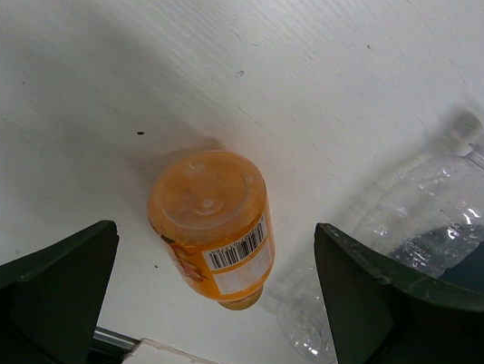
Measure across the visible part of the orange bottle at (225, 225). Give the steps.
True size ≈ 5.6 cm
Edge pixels: (172, 258), (268, 200)
Size in the image = sqrt((268 - 172)^2 + (258 - 200)^2) = 112 px
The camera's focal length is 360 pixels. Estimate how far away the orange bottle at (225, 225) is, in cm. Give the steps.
Depth = focal length * true size / size in the image = 360 * 5.6 / 112 = 18.0 cm
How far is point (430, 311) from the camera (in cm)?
6.2
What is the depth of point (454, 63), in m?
0.213
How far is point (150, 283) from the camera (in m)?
0.282
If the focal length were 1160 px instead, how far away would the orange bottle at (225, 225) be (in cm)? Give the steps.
Depth = focal length * true size / size in the image = 1160 * 5.6 / 112 = 58.0 cm
